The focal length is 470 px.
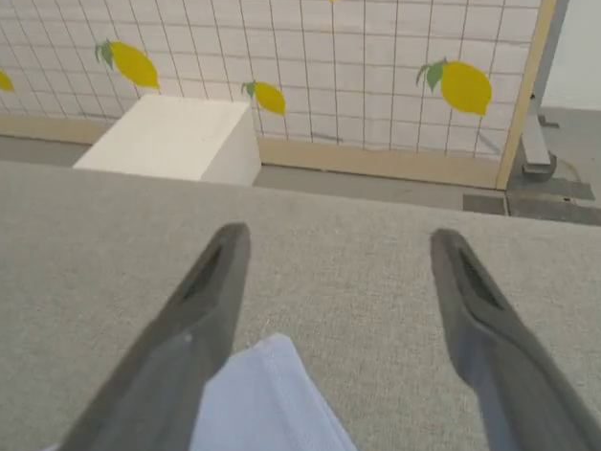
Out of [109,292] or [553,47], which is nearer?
[109,292]

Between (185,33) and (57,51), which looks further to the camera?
(57,51)

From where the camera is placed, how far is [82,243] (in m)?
0.312

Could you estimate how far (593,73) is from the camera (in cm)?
85.4

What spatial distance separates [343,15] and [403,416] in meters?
0.645

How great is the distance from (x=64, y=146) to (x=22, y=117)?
0.364 ft

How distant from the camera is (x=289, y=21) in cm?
73.7

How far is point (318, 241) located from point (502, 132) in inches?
23.91

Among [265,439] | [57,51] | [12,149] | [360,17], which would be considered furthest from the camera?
[12,149]

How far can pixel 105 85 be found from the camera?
3.049ft

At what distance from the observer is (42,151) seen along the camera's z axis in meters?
1.053

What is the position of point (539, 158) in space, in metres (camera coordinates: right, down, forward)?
(0.430, -0.120, 0.821)

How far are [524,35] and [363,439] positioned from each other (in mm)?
659

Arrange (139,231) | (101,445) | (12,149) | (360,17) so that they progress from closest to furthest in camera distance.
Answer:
(101,445) < (139,231) < (360,17) < (12,149)

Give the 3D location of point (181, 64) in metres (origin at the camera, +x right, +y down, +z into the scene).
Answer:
(-0.218, -0.294, 0.850)

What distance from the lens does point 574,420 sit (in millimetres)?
63

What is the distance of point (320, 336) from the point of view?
9.72 inches

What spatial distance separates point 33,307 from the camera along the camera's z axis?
27.3 centimetres

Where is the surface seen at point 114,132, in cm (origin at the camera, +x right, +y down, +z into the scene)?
(-33.3, -16.7, 84.5)

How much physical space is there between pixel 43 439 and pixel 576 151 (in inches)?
40.87

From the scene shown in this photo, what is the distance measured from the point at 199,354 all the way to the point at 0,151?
1203mm

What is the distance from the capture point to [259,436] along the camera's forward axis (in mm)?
210

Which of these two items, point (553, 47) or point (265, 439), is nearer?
point (265, 439)
